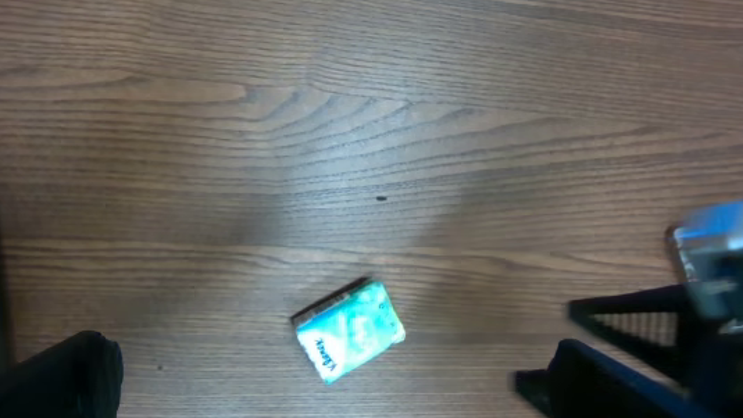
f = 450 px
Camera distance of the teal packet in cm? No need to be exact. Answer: About 34 cm.
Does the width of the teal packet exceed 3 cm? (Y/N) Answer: Y.
